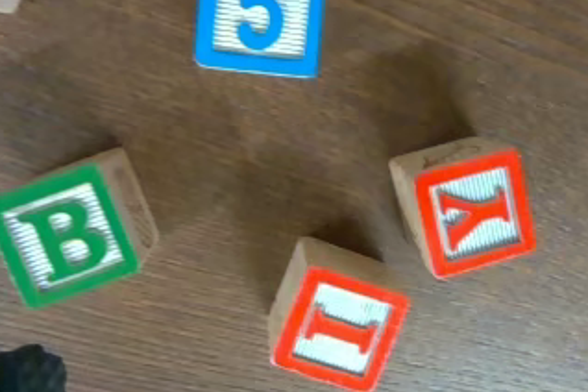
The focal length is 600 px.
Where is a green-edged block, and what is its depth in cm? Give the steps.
Location: (56, 226)
Edges: (4, 260), (117, 214)
Apparent span = sqrt((117 - 4)^2 + (260 - 214)^2) = 122 px
Real span: about 3.0 cm
Distance from the camera = focal length * real span / apparent span = 600 * 3.0 / 122 = 14.8 cm
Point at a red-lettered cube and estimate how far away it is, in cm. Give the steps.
Location: (335, 318)
Edges: (314, 377), (359, 256)
Apparent span = sqrt((359 - 314)^2 + (377 - 256)^2) = 129 px
Real span: about 3.6 cm
Distance from the camera = focal length * real span / apparent span = 600 * 3.6 / 129 = 16.7 cm
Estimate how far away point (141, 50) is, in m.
0.175
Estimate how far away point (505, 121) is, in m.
0.194
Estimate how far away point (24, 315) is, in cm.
18.1
